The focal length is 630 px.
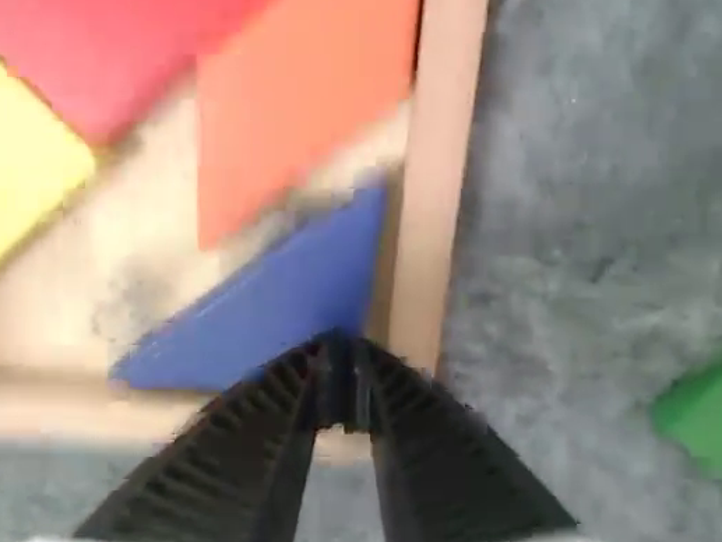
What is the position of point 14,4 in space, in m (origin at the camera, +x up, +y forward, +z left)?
(0.045, 0.106, 0.058)

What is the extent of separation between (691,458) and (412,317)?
0.078m

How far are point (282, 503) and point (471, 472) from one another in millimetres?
29

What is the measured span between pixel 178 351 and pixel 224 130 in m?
0.048

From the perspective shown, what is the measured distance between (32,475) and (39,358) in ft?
0.114

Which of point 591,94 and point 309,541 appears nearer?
point 591,94

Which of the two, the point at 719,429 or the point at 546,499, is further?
the point at 719,429

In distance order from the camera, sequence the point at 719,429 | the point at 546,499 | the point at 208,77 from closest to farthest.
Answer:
the point at 546,499, the point at 208,77, the point at 719,429

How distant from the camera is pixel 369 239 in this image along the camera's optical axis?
12.2 cm

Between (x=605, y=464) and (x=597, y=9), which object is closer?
(x=597, y=9)

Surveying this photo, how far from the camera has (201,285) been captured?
0.433 feet

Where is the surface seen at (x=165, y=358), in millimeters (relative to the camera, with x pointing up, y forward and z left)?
(-18, 134, 41)

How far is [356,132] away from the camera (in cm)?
11.3

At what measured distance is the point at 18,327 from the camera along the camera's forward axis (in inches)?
5.40

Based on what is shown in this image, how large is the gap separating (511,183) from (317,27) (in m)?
0.047

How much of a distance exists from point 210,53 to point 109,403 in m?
0.076

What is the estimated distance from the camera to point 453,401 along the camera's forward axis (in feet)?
0.357

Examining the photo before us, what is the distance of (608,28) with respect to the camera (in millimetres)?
111

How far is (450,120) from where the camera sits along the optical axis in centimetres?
11.1

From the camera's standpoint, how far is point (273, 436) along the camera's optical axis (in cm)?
10.0

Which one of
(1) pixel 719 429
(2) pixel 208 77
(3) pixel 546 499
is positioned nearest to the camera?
(3) pixel 546 499

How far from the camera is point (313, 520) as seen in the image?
0.518ft

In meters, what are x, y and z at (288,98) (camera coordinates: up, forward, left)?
(0.030, 0.110, 0.013)
